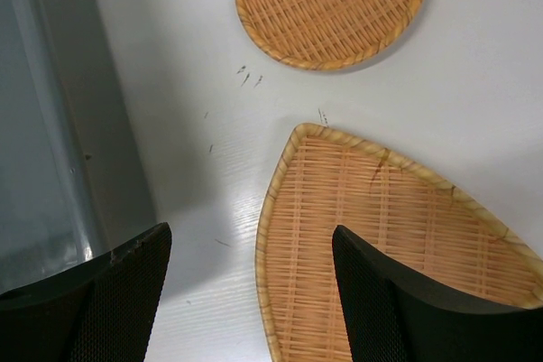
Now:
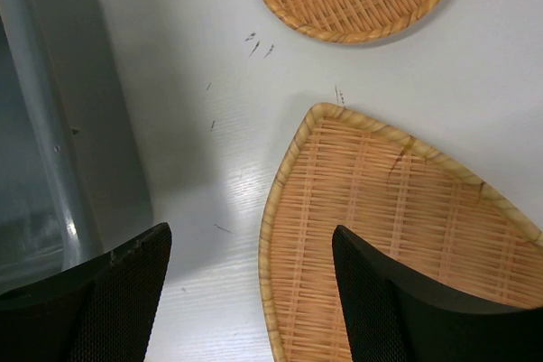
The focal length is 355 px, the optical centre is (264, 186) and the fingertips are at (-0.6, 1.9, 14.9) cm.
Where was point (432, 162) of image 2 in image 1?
[407, 170]
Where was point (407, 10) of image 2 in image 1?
[376, 39]
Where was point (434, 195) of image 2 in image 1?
[412, 201]
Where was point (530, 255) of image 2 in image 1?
[502, 252]
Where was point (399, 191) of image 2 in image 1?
[381, 200]
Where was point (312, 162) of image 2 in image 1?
[300, 176]
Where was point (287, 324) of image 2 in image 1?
[284, 329]
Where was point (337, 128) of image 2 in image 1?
[320, 145]
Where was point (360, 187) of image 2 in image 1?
[345, 198]
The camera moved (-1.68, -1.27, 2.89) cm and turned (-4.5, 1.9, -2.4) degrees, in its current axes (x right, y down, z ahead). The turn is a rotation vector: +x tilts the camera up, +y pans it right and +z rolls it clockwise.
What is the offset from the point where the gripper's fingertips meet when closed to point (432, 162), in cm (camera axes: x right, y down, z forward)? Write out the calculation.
In image 1: (407, 170)
Lens distortion: small
Without the rotation = (407, 170) rotated by (4.5, -1.9, 2.4) degrees = (395, 148)
Disparity in x = 395 − 432 = -37 px
Pixels from centre = 395 − 264 = 131 px
Depth = (focal length × move right − pixels from centre × move ahead) ÷ disparity = (355 × (-1.68) − 131 × 2.89) ÷ (-37) = (-596.4 − 378.59) ÷ (-37) = -974.99 ÷ (-37) = 26.4 cm
Right of the camera ≈ 12.6 cm
Down from the camera ≈ -1.9 cm
From the fingertips = (right, down, depth) − fingertips = (12.6, -1.9, 26.4) − (-0.6, 1.9, 14.9) = (13.2, -3.8, 11.5) cm
Would the fingertips close on that exact spot? no
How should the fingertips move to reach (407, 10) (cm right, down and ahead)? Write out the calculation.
In image 1: (376, 39)
Lens distortion: small
Without the rotation = (376, 39) rotated by (4.5, -1.9, 2.4) degrees = (374, 12)
Disparity in x = 374 − 407 = -33 px
Pixels from centre = 374 − 264 = 110 px
Depth = (focal length × move right − pixels from centre × move ahead) ÷ disparity = (355 × (-1.68) − 110 × 2.89) ÷ (-33) = (-596.4 − 317.9) ÷ (-33) = -914.3 ÷ (-33) = 27.7 cm
Right of the camera ≈ 11.3 cm
Down from the camera ≈ -13.9 cm
From the fingertips = (right, down, depth) − fingertips = (11.3, -13.9, 27.7) − (-0.6, 1.9, 14.9) = (11.9, -15.8, 12.8) cm
Would the fingertips close on that exact spot? no
